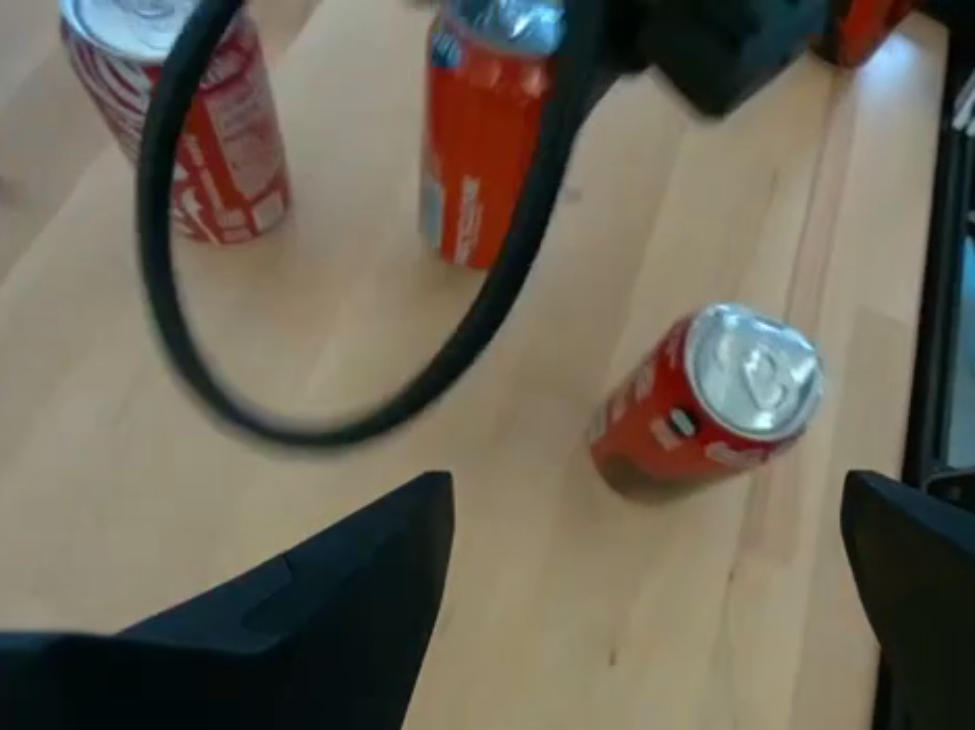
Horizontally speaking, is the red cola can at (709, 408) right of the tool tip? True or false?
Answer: true
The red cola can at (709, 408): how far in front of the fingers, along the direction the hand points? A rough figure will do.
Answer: 5 in
